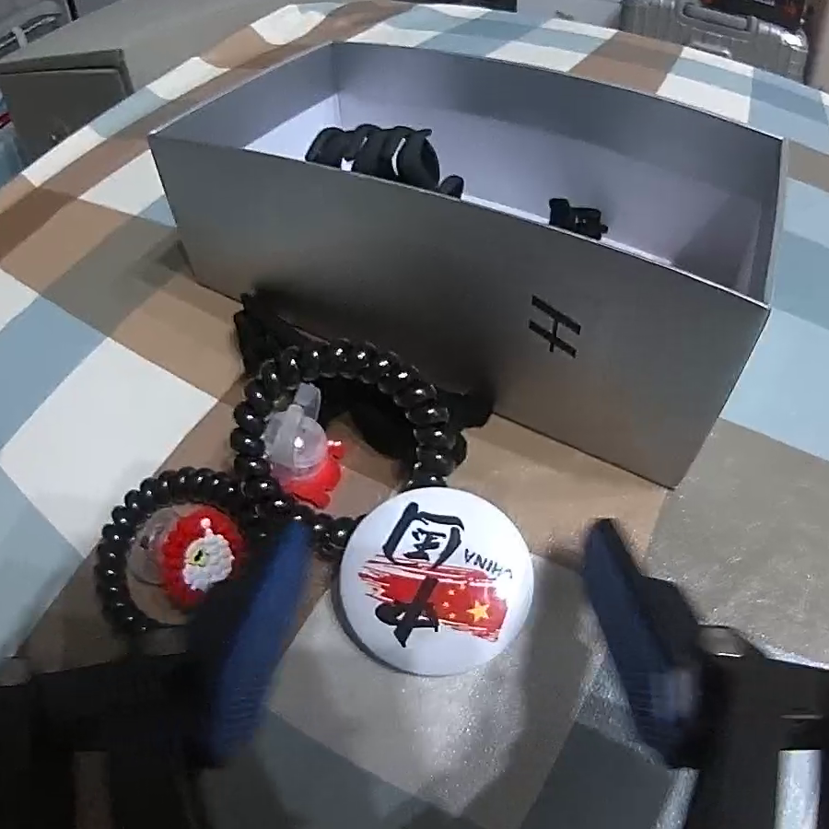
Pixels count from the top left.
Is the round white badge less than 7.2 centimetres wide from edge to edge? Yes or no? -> Yes
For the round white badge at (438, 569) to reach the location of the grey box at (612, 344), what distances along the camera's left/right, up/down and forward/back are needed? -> Right by 3.7 centimetres, up by 4.8 centimetres and back by 0.1 centimetres
